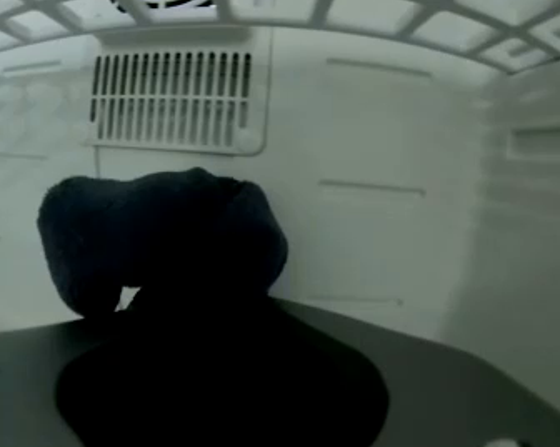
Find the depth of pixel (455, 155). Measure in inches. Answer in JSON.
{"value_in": 4.6}
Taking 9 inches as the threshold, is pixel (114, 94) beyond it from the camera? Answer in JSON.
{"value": false}
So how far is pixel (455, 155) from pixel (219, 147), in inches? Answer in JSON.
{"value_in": 4.7}
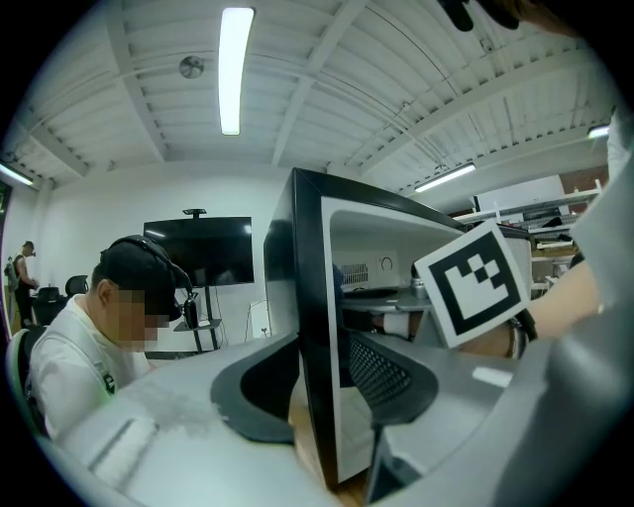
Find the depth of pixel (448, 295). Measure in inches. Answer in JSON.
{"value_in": 3.1}
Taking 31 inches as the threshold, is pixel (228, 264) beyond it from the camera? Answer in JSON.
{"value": true}
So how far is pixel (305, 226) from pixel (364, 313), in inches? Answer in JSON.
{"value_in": 3.8}
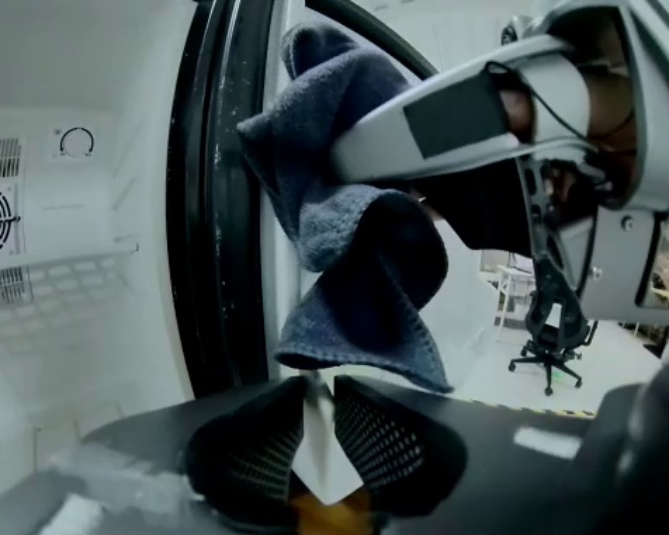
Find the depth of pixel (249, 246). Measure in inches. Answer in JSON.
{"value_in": 4.0}
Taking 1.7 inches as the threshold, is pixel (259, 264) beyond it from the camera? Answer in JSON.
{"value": true}
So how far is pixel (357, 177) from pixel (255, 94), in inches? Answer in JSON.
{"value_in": 2.8}
